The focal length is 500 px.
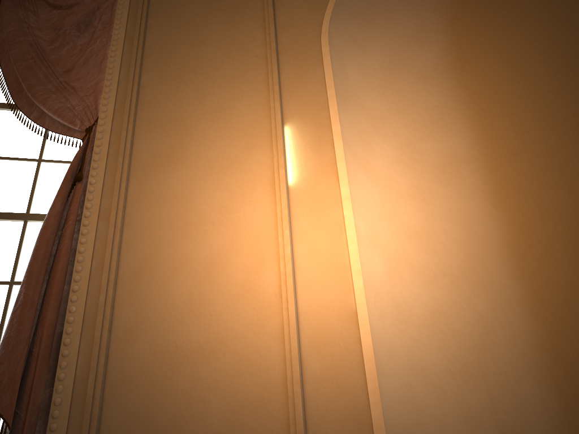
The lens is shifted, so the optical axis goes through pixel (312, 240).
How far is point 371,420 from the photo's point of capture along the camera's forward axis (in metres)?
1.27

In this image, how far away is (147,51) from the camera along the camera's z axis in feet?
7.66

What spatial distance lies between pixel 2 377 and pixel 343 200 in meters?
1.20

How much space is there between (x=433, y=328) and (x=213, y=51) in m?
1.52

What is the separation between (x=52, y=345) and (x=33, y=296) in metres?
0.20

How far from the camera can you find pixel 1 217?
2123mm

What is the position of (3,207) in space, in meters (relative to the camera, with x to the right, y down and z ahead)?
(-1.33, -0.14, 2.16)

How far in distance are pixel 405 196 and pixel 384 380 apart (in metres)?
0.74

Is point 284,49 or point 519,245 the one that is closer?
point 519,245

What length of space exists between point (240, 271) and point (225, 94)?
826mm

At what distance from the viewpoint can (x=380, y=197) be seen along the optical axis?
1.75 meters

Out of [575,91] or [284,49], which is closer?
[575,91]

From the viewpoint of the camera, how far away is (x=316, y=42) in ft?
6.50

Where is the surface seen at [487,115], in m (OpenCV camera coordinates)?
(0.69, -0.49, 1.98)

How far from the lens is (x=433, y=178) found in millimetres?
1901

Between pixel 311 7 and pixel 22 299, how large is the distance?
1.57 metres

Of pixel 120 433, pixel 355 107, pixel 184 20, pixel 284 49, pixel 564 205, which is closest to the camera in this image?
pixel 120 433

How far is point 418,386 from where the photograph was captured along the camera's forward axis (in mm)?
1440

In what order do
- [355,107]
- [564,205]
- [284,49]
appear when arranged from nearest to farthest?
[564,205] < [355,107] < [284,49]

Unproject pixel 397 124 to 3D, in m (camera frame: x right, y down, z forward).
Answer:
(0.34, -0.46, 2.01)

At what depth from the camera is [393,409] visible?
1320mm

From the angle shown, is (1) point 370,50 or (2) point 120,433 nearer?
(2) point 120,433

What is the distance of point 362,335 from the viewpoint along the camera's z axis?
1.38 metres
